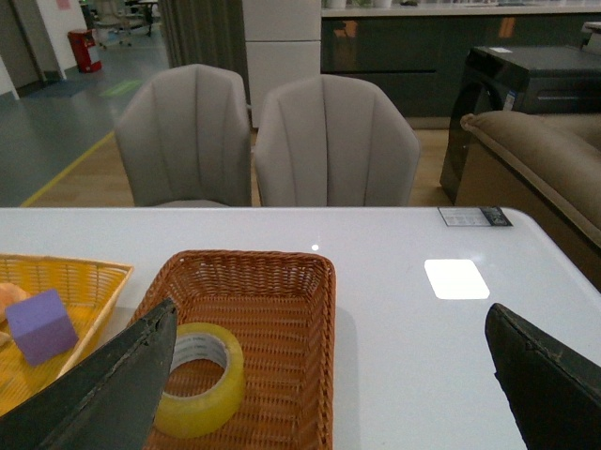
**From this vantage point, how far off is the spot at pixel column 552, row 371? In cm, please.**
~7.5 centimetres.

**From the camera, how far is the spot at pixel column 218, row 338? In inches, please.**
~17.0 inches.

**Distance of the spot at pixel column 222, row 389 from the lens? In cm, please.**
~38.0 centimetres.

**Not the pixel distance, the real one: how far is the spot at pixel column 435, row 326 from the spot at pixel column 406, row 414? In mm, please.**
~150 millimetres.

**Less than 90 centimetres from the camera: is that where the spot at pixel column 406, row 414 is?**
Yes.

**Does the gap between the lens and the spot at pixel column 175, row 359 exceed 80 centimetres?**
No.

